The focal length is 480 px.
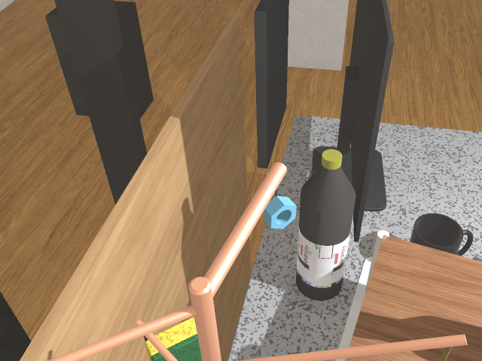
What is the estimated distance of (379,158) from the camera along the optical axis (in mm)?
1190

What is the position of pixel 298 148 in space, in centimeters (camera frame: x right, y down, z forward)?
(15.0, -8.3, 125.0)

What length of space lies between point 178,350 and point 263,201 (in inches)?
8.80

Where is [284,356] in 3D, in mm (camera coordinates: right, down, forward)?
(33, 133, 363)

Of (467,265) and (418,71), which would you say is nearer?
(467,265)

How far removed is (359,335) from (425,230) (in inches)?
13.56

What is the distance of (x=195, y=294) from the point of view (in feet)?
1.025

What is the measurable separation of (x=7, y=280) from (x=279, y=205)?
1.921 m

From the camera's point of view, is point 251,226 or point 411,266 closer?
point 251,226

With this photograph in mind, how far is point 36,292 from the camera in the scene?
1948 millimetres

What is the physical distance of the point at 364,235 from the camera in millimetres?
1015

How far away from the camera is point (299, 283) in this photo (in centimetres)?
90.6

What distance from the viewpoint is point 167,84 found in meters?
3.168

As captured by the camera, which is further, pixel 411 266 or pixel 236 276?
pixel 236 276

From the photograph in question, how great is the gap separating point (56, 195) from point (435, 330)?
209.1cm

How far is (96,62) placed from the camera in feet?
5.675

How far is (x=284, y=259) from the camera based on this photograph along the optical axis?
0.977 meters
